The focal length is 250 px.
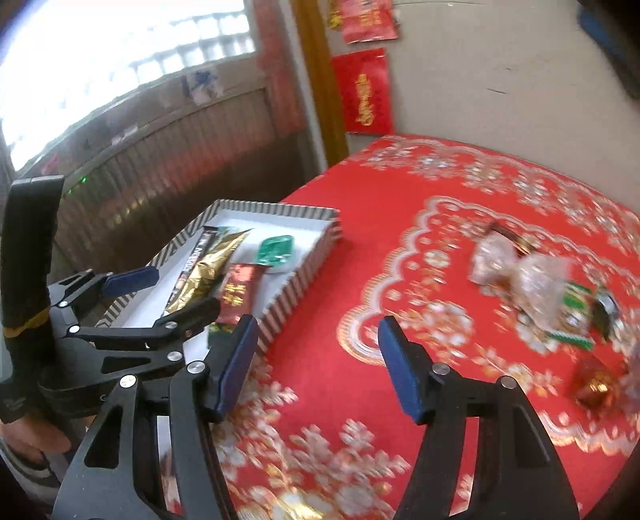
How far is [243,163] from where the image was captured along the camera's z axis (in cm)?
55.3

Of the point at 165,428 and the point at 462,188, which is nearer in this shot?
the point at 165,428

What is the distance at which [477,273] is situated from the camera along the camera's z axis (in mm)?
206

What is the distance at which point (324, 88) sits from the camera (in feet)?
1.922

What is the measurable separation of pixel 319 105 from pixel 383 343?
69.7 centimetres

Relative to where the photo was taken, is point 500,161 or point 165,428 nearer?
point 165,428

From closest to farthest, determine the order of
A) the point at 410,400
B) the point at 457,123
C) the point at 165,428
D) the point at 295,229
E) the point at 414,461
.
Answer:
1. the point at 410,400
2. the point at 414,461
3. the point at 165,428
4. the point at 295,229
5. the point at 457,123

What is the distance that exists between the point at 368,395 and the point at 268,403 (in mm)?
80

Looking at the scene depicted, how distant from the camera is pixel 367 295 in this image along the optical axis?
23.5 centimetres

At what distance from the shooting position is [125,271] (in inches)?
15.82

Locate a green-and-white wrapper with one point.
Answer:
(574, 308)

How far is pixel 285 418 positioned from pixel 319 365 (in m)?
0.053

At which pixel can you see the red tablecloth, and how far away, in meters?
(400, 224), 0.303 meters

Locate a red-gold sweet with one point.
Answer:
[596, 386]

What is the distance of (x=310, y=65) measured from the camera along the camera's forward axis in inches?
20.65

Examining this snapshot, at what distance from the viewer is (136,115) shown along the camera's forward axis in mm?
308

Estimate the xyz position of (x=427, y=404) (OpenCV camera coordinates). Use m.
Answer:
(0.035, 0.045, 0.062)

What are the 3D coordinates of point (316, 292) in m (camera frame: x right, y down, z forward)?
(0.000, 0.031, 0.251)

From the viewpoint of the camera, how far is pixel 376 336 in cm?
20.1

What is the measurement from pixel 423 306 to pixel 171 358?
0.668ft
